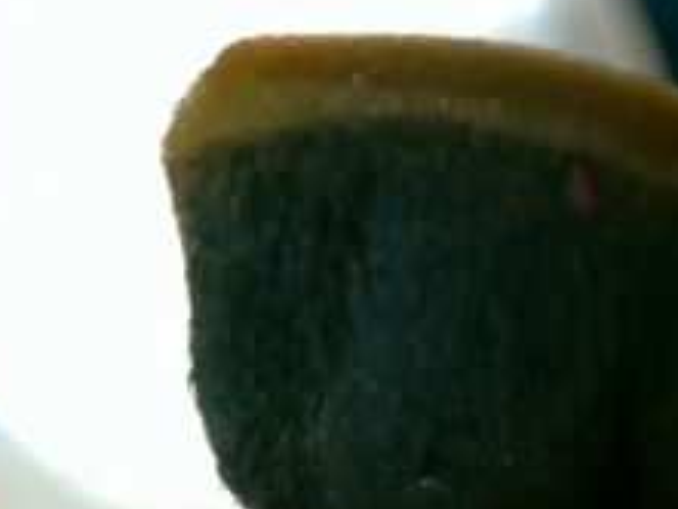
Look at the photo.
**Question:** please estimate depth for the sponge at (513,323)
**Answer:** The depth is 7 centimetres.

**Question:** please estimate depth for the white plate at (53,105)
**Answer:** The depth is 21 centimetres.

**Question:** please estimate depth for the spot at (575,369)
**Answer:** The depth is 7 centimetres.

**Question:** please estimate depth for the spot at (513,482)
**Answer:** The depth is 7 centimetres.

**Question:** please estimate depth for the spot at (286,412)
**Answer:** The depth is 7 centimetres.

